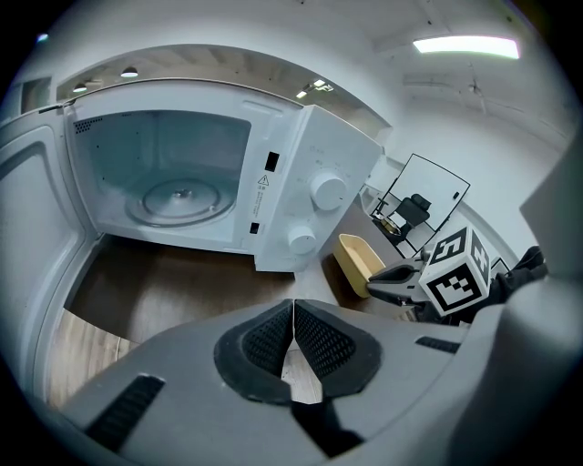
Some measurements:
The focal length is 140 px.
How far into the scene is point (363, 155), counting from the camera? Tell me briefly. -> About 0.127 m.
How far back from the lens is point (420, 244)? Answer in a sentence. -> That's 1.727 m.
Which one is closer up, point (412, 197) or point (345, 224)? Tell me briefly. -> Point (345, 224).
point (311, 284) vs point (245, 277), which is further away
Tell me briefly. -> Point (311, 284), by depth.
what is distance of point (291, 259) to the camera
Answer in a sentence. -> Its depth is about 0.224 m.
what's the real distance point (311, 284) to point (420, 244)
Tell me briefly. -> Straight line: 2.479 m.
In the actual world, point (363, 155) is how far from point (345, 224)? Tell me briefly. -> Close to 0.443 m.
